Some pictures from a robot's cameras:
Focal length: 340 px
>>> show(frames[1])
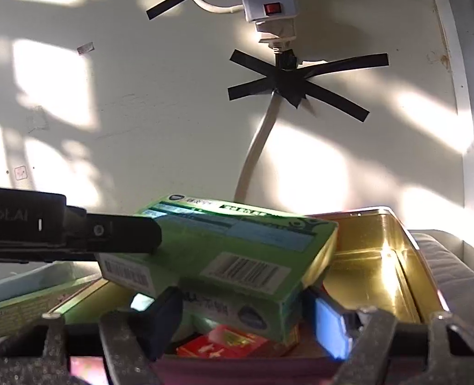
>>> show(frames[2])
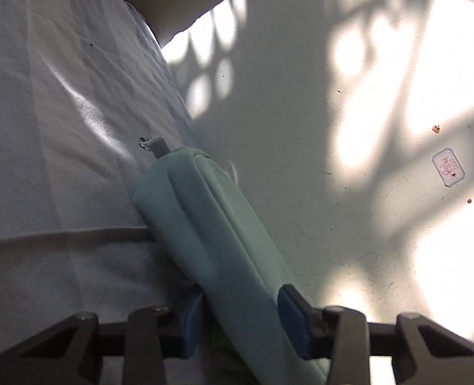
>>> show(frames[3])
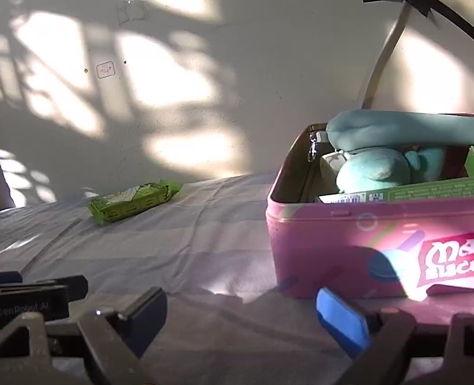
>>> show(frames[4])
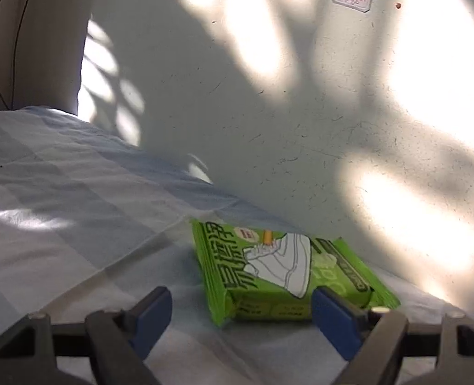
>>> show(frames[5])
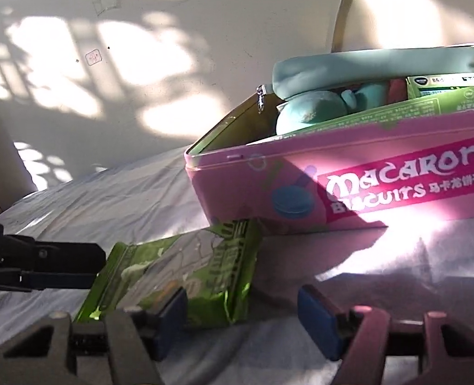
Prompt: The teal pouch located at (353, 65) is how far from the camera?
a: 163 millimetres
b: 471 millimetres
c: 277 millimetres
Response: c

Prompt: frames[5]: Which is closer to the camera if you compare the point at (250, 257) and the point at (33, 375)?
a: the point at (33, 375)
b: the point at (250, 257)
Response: a

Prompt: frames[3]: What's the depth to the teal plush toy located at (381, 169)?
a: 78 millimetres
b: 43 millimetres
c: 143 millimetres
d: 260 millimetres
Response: d

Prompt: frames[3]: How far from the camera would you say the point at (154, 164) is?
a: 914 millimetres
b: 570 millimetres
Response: b

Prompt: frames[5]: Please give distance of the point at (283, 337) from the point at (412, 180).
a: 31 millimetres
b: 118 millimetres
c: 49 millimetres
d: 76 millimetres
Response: b

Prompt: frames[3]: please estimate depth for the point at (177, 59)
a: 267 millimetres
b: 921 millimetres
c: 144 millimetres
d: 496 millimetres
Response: d

